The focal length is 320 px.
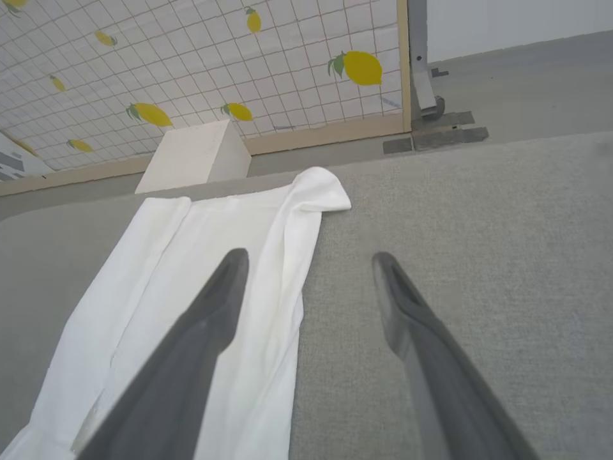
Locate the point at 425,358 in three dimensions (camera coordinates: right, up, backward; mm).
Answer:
(27, -29, -72)

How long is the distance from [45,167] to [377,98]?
117.0cm

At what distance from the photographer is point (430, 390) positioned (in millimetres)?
67

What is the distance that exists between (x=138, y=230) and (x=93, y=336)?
0.388 feet

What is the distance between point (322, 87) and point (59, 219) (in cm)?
57.7

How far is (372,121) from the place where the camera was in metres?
0.78

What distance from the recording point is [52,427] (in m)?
0.24

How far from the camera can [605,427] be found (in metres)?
0.16

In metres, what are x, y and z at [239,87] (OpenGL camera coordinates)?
(-0.160, 0.343, -0.748)

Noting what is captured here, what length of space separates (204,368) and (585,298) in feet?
0.80

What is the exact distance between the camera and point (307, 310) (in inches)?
9.74

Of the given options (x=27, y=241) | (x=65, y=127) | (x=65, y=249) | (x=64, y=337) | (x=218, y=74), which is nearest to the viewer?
(x=64, y=337)

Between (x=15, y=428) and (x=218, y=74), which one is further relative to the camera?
(x=218, y=74)

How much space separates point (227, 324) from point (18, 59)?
3.458ft

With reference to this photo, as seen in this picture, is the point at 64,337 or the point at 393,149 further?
the point at 393,149

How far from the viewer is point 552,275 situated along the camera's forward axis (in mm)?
215

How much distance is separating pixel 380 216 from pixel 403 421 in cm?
15.7

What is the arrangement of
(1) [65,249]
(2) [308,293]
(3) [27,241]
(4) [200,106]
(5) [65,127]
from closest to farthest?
(2) [308,293], (1) [65,249], (3) [27,241], (4) [200,106], (5) [65,127]

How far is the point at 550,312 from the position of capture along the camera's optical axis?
203 mm

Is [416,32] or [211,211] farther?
[416,32]

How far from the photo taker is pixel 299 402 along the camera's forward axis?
21.2 centimetres

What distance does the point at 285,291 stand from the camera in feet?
0.82

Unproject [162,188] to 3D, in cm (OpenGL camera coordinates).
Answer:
(-34.8, 10.0, -74.9)
